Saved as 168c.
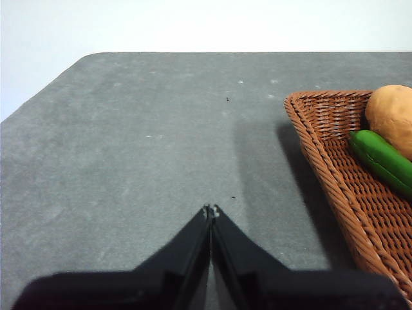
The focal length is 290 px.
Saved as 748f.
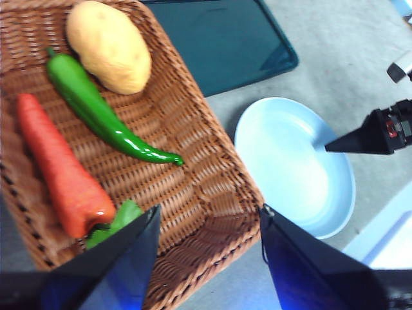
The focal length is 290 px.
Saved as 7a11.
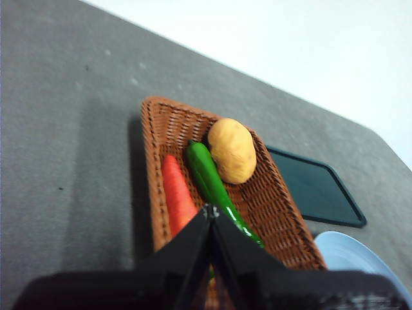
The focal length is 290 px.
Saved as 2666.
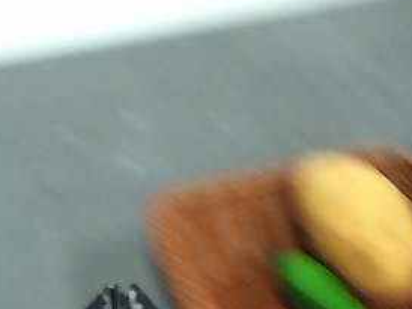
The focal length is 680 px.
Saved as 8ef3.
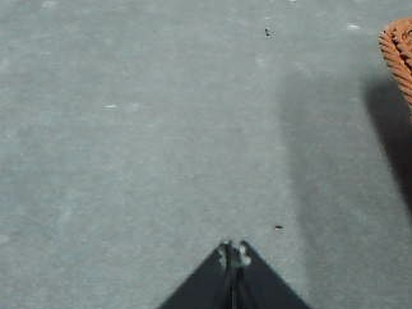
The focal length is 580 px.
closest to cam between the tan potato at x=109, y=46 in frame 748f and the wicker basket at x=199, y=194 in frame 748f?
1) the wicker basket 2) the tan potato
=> 2)
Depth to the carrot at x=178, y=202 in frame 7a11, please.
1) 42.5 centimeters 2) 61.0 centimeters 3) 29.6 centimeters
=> 3)
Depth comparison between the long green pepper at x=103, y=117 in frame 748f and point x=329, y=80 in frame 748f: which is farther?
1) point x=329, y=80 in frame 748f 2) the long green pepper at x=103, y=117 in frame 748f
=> 1)
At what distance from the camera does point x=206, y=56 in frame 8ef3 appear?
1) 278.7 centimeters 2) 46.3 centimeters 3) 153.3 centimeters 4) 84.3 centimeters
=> 2)
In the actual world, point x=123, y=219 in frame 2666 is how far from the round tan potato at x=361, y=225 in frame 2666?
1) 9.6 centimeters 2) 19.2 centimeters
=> 2)
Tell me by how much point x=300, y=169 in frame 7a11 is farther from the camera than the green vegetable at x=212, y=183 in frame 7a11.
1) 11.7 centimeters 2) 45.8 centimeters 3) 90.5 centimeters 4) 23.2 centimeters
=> 4)
